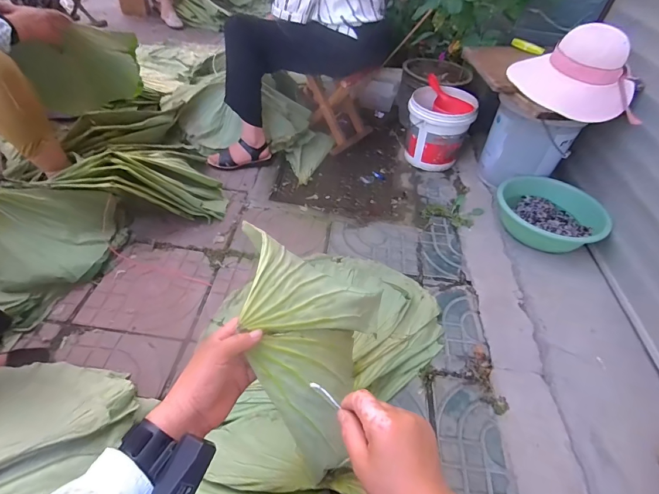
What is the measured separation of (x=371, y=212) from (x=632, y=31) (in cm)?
107.2

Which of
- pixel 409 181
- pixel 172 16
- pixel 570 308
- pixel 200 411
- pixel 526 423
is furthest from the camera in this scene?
pixel 172 16

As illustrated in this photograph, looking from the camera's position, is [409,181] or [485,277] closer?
[485,277]

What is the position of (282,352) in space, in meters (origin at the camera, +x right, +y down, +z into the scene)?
(-0.058, 0.130, 0.440)

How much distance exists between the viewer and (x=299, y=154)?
4.809ft

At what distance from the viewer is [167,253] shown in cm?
107.4

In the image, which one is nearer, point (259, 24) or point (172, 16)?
point (259, 24)

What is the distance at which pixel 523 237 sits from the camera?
1187 millimetres

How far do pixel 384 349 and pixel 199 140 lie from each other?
1.06 meters

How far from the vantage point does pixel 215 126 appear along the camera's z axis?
4.638 ft

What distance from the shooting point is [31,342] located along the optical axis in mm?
866

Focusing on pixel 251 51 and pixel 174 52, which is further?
pixel 174 52

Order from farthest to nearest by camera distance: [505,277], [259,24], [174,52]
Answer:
[174,52] > [259,24] > [505,277]

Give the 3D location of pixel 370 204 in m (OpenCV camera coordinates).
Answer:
(0.154, -0.158, 1.330)

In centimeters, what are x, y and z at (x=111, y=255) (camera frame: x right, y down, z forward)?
(-62.8, 2.4, 103.3)

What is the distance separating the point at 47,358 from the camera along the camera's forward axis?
2.646ft

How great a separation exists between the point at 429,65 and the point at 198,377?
1.69 metres

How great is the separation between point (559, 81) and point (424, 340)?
2.824 feet

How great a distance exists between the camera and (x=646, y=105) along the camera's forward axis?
1.20m

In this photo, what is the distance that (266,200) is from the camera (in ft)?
4.24

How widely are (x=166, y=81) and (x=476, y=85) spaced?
1406 millimetres

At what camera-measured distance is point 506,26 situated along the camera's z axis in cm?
132.3

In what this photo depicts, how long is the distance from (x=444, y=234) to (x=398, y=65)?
894 mm
